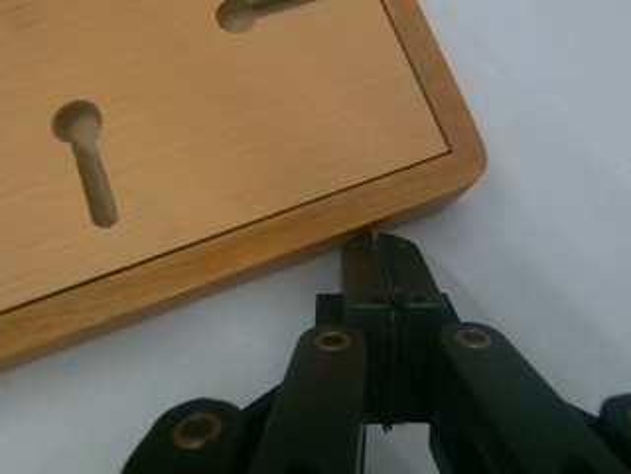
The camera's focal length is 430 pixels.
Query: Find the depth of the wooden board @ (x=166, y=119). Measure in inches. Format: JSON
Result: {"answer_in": 5.0}
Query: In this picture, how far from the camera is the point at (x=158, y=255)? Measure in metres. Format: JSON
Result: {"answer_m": 0.120}
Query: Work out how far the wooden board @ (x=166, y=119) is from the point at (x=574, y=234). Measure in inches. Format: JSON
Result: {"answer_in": 5.3}
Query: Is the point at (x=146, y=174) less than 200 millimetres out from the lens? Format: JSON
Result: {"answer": true}
